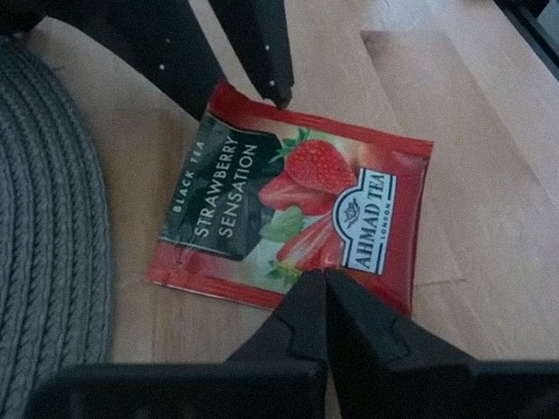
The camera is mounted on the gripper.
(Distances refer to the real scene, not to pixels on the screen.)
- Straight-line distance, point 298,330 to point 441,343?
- ~0.025 m
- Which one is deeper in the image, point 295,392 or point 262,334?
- point 262,334
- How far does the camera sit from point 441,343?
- ~0.063 m
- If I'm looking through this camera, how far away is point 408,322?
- ~0.071 m
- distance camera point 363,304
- ~0.080 m
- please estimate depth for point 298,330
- ~0.068 m
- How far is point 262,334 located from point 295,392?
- ~0.033 m
